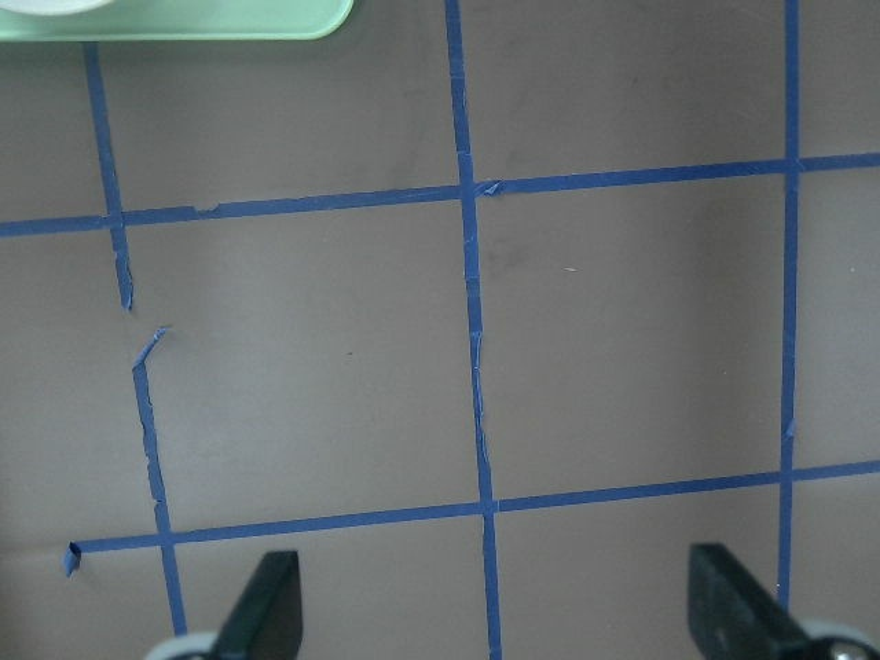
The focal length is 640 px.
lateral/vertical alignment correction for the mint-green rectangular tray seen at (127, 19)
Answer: 220 mm left, 233 mm up
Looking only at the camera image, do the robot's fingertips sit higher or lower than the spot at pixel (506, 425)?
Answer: lower
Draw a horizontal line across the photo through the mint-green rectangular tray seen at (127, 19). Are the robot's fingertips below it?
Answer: yes
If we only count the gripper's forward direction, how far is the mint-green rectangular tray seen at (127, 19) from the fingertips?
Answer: 276 mm
